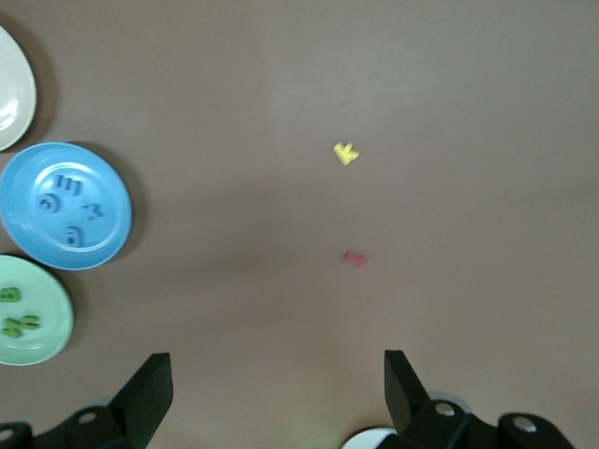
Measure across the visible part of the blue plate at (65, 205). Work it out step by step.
Actual size ≈ 20.0 cm
Edge pixels: (65, 143), (65, 268)
Apparent size = 268 - 143 = 125 px
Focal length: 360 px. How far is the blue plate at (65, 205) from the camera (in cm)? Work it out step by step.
Depth = focal length × actual size / apparent size = 360 × 20.0 / 125 = 57.6 cm
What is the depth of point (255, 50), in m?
0.513
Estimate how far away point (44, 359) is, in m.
0.608
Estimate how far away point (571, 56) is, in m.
0.512
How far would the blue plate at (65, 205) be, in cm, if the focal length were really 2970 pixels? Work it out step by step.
Depth = focal length × actual size / apparent size = 2970 × 20.0 / 125 = 475.2 cm
